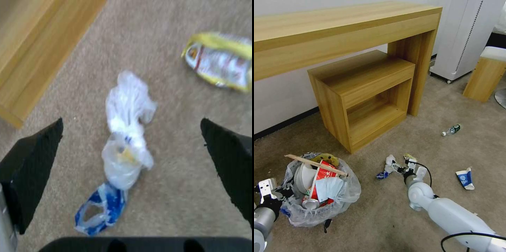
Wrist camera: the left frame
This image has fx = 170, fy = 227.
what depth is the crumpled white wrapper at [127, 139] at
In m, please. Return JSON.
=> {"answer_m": 0.226}
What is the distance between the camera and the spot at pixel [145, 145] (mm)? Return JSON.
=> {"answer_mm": 231}
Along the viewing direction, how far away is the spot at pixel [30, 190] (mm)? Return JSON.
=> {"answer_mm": 81}
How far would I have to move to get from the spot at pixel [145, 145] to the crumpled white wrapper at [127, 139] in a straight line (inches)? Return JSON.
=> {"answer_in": 1.0}
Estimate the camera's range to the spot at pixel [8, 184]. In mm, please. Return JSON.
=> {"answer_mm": 68}
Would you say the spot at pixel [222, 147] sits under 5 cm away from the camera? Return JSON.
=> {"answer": false}
